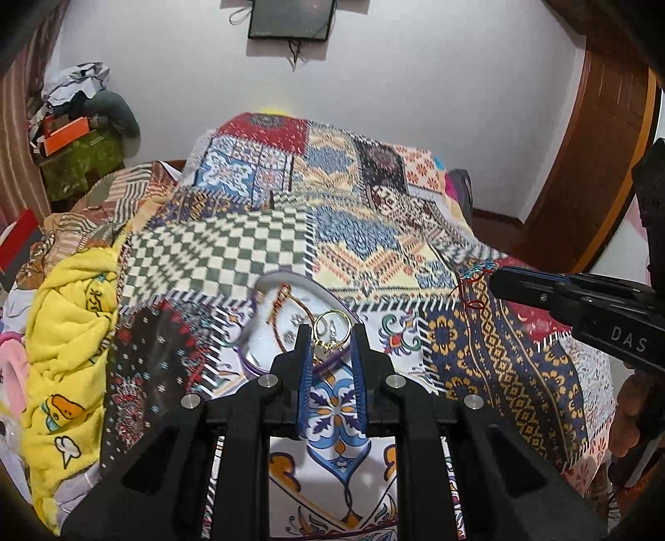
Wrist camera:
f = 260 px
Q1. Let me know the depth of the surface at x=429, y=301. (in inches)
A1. Approximately 10 in

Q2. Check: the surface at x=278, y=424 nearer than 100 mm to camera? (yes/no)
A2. Yes

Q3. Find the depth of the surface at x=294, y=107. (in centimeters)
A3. Approximately 118 cm

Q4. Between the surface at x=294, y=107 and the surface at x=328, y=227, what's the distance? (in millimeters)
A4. Approximately 1221 mm

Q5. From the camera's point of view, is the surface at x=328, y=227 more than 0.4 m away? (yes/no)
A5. No

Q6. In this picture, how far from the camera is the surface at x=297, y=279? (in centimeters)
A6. Approximately 23 cm

